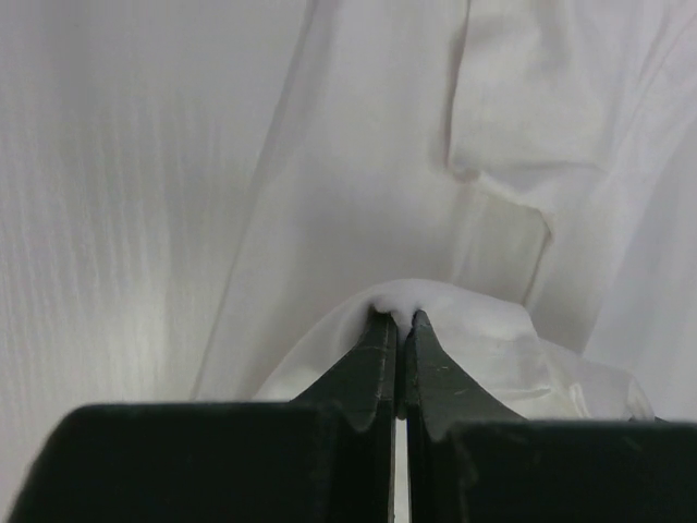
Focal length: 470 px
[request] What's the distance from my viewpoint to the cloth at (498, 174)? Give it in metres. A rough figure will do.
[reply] 0.24
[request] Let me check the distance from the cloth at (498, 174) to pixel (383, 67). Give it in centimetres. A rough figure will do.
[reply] 8
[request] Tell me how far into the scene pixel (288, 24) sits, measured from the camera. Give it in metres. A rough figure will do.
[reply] 0.18
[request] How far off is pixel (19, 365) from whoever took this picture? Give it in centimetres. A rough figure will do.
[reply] 18
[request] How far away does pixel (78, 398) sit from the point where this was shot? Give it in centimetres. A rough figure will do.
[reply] 19
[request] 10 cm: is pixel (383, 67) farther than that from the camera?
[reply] Yes
